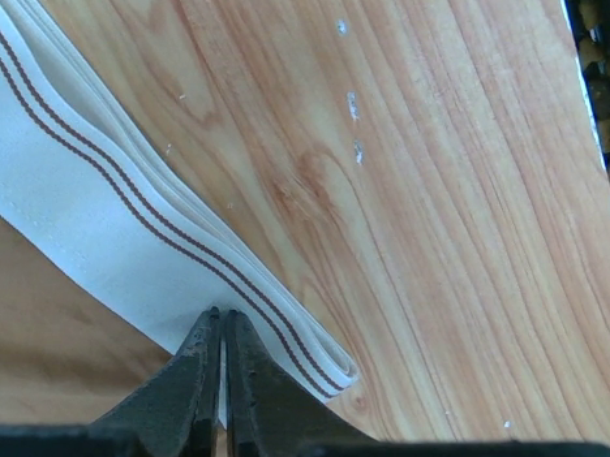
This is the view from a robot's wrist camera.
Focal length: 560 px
camera-to-surface at [94, 307] distance (m)	0.15
the surface at [531, 419] distance from lens (m)	0.16
the surface at [329, 275] vs the surface at [529, 42] farther	surface at [329, 275]
excess range of the surface at [5, 326] relative to the surface at [335, 51] (m)	0.03
dist the surface at [5, 326] to the surface at [529, 42] (m)	0.15
d(the surface at [164, 205], the surface at [531, 419]) (m)	0.12
depth of the surface at [164, 205] (m)	0.13
